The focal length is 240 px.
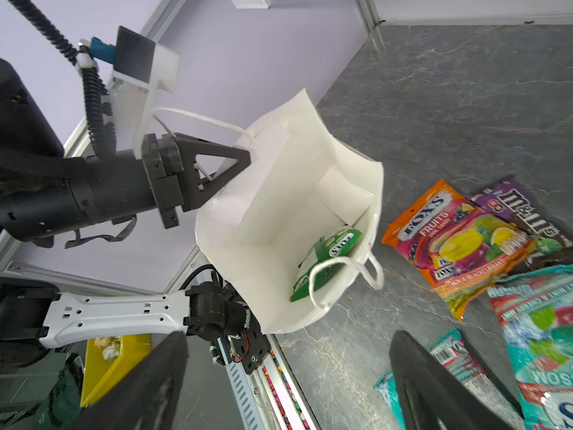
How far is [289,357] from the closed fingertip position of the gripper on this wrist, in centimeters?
40.3

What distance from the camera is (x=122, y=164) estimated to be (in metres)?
0.204

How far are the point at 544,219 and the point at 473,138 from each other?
0.516ft

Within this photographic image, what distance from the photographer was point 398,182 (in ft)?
1.470

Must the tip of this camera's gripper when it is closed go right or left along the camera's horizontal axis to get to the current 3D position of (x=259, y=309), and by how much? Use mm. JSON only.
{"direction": "left", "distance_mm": 31}

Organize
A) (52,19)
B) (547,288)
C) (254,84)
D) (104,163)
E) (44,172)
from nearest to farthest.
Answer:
(44,172)
(104,163)
(547,288)
(52,19)
(254,84)

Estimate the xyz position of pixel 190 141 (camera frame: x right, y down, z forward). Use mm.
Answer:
(-89, -64, 220)

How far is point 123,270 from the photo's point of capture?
68.7cm

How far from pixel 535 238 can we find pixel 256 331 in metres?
0.461

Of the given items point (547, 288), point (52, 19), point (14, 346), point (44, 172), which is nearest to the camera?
point (44, 172)

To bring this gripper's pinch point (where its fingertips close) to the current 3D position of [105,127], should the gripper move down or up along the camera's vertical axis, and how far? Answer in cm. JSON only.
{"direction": "up", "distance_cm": 11.1}

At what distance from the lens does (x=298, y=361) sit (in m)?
0.436

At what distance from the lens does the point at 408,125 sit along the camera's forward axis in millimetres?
479

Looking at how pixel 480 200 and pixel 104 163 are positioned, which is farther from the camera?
pixel 480 200

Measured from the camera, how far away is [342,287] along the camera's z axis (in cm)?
25.0

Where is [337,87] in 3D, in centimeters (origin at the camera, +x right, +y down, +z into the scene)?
(14.1, -32.5, 65.2)

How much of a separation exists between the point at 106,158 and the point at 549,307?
0.452 metres

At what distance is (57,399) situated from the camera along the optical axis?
1.030 meters

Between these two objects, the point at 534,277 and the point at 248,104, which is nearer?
the point at 534,277

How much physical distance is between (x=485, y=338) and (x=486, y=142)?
27.5 centimetres

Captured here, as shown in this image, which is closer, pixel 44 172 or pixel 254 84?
pixel 44 172

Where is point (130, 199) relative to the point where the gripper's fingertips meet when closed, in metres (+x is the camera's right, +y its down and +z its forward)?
(-0.135, -0.061, 0.111)

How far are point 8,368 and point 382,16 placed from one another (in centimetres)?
101.1

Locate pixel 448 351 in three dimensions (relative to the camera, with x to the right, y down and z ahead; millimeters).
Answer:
(201, 158, 304)

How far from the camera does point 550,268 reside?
276 mm

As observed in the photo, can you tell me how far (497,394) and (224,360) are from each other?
1.486ft

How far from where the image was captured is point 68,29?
406mm
